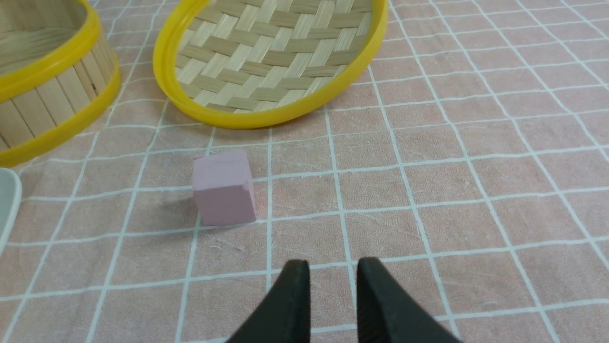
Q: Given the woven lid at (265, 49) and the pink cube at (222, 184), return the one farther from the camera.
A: the woven lid
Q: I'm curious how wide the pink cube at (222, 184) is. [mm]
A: 36 millimeters
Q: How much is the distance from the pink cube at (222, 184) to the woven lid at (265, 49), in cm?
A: 20.3 centimeters
